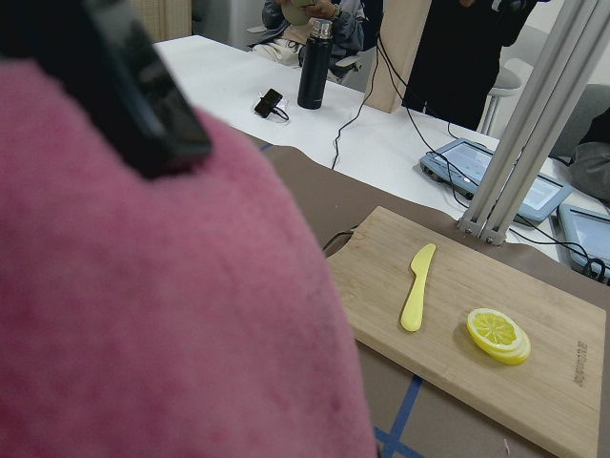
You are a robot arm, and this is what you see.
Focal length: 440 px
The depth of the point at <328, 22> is 45.2 in.
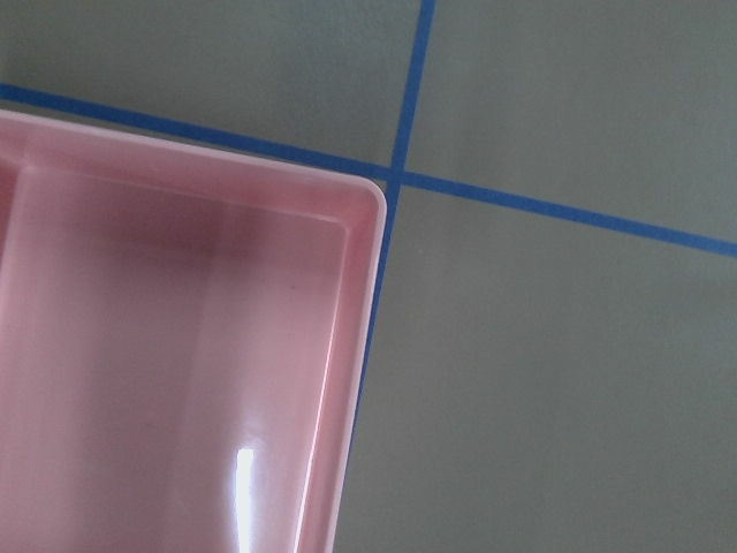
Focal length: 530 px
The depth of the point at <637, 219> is 16.3 in.
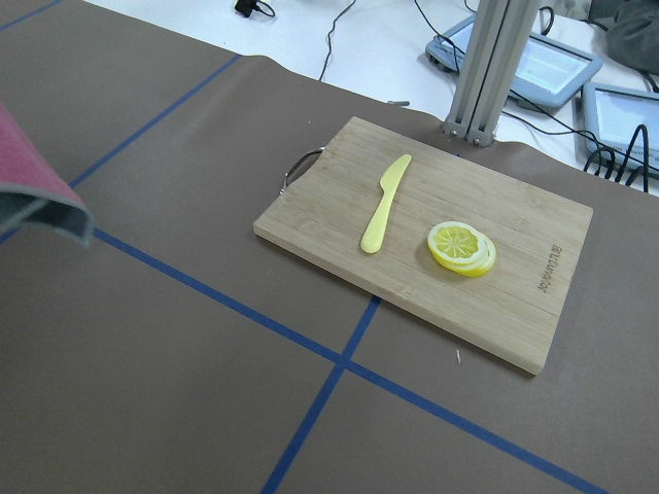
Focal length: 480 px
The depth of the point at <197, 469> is 15.1 in.
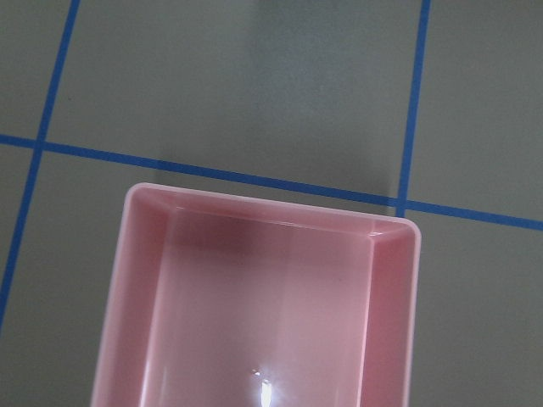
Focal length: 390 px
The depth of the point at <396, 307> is 13.5 in.
